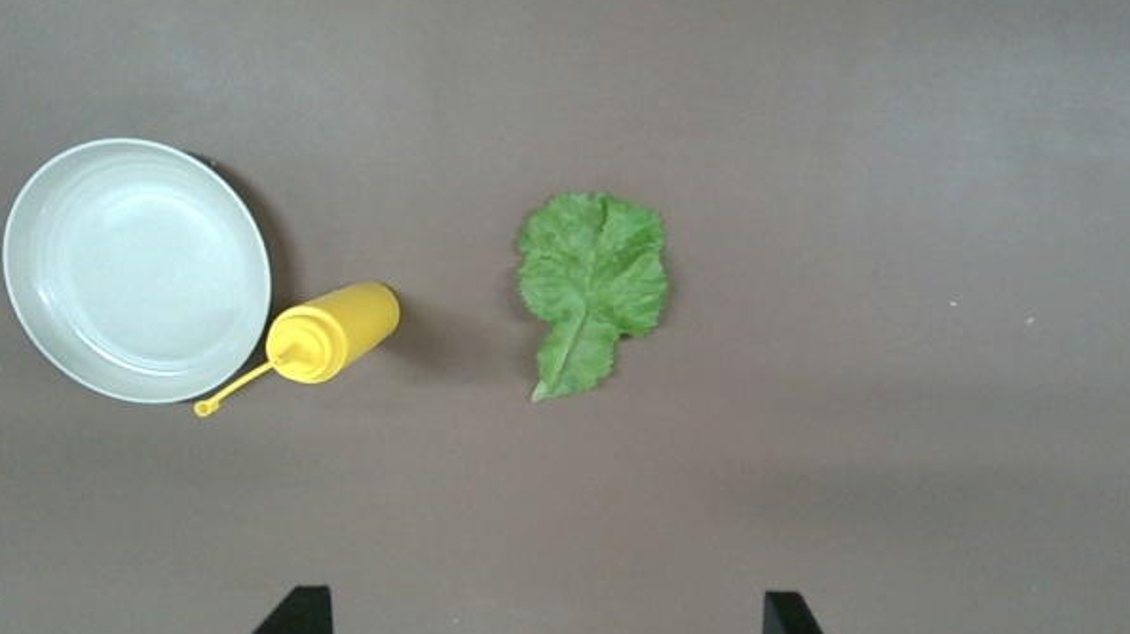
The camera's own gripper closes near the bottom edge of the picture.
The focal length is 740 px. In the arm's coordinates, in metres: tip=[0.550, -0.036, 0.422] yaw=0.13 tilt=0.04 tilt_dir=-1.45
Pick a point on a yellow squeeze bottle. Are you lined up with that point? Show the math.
Yellow squeeze bottle: at (329, 329)
Where the gripper would land: (583, 335)
Gap right in the picture ≈ -0.149 m
Gap up in the picture ≈ 0.025 m
Picture right, in the arm's axes = (cos(yaw), sin(yaw)) = (cos(0.13), sin(0.13)) = (0.992, 0.130)
Picture up, in the arm's axes = (-sin(yaw), cos(yaw)) = (-0.130, 0.992)
Move = gap right × picture right + gap up × picture up = -0.149 × (0.992, 0.130) + 0.025 × (-0.130, 0.992) = (-0.151, 0.005) m
Goal = tip + move = (0.550, -0.036) + (-0.151, 0.005) = (0.399, -0.031) m
Length of the move = √((-0.151)² + 0.005²) = 0.151 m
Lined up (within 0.02 m)? 0.151 ≥ 0.02, so no
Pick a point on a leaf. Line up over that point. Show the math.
Leaf: at (591, 276)
Where the gripper would land: (583, 335)
Gap right in the picture ≈ 0.007 m
Gap up in the picture ≈ 0.045 m
Picture right, in the arm's axes = (cos(yaw), sin(yaw)) = (cos(0.13), sin(0.13)) = (0.992, 0.130)
Picture up, in the arm's axes = (-sin(yaw), cos(yaw)) = (-0.130, 0.992)
Move = gap right × picture right + gap up × picture up = 0.007 × (0.992, 0.130) + 0.045 × (-0.130, 0.992) = (0.001, 0.046) m
Goal = tip + move = (0.550, -0.036) + (0.001, 0.046) = (0.551, 0.010) m
Length of the move = √(0.001² + 0.046²) = 0.046 m
Already lined up (within 0.02 m)? 0.046 ≥ 0.02, so no
